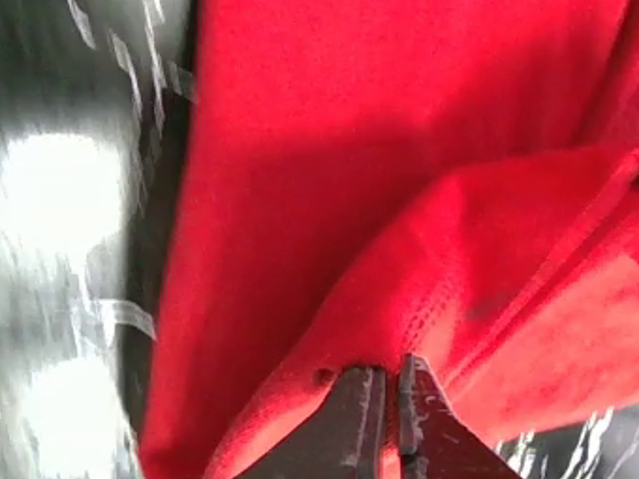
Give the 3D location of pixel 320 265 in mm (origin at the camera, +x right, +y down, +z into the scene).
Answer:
(1, 7, 193)

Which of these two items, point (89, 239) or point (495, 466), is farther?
point (89, 239)

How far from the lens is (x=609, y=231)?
166mm

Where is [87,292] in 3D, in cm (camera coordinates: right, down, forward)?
(-5.6, 1.3, 18.4)

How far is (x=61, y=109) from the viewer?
0.16m

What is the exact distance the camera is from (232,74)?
161 mm

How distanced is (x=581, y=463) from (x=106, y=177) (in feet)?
1.04

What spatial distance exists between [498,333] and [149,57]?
0.322 ft

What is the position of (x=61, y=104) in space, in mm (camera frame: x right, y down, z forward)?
(-52, -27, 157)

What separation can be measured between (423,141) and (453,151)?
0.01 m

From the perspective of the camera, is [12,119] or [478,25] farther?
[478,25]

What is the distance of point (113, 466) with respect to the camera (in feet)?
0.72

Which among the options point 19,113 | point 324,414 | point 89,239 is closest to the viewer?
point 324,414

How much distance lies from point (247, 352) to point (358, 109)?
0.07 m

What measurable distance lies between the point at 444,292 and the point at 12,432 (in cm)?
11.9

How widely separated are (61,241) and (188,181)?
0.03 m

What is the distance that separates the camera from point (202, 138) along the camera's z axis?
16.7 cm

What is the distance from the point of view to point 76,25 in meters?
0.15

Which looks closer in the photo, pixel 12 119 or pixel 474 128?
pixel 12 119

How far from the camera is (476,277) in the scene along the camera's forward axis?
0.17 meters

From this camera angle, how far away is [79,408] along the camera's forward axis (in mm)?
202

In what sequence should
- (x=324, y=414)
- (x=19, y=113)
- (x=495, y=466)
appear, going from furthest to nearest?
(x=19, y=113)
(x=324, y=414)
(x=495, y=466)

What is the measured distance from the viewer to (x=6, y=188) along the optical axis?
161mm
